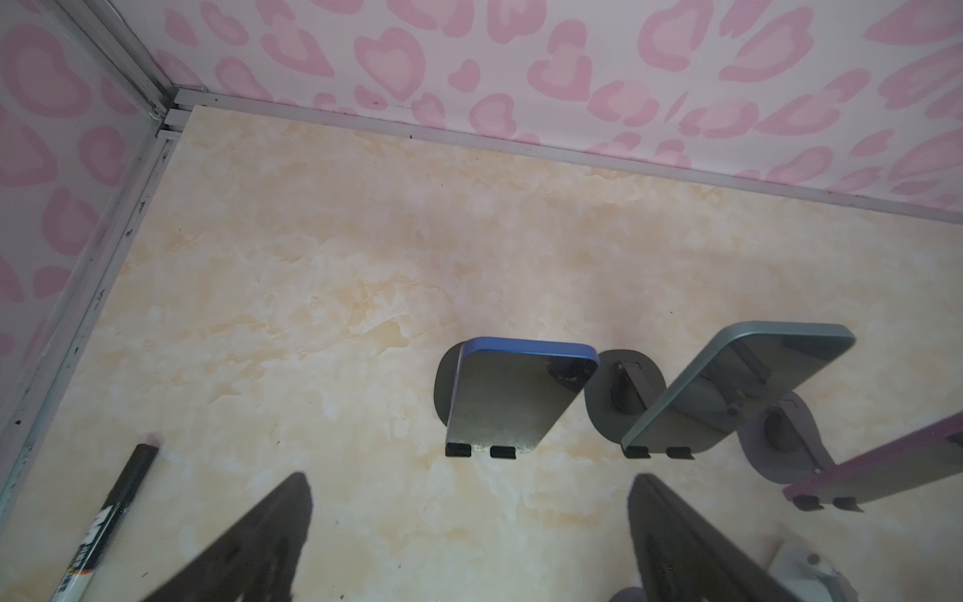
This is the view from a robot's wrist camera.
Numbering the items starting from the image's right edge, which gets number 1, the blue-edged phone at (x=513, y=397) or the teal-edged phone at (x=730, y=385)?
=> the teal-edged phone
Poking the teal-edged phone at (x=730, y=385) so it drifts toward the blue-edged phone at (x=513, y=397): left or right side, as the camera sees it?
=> right
